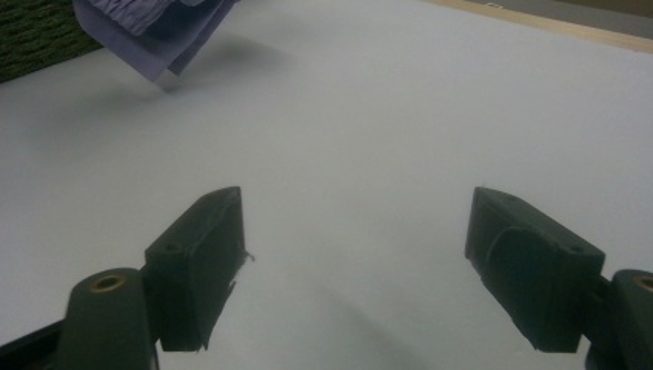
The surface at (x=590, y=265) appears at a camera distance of 2.5 inches.
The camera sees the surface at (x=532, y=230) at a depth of 2.9 inches.
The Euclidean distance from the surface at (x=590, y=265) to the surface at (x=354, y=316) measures 4.1 inches.
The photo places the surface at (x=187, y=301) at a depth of 2.6 inches.
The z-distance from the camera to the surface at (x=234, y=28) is 14.7 inches.
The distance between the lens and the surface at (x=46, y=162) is 9.0 inches.
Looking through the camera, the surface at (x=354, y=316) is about 5.9 inches away.
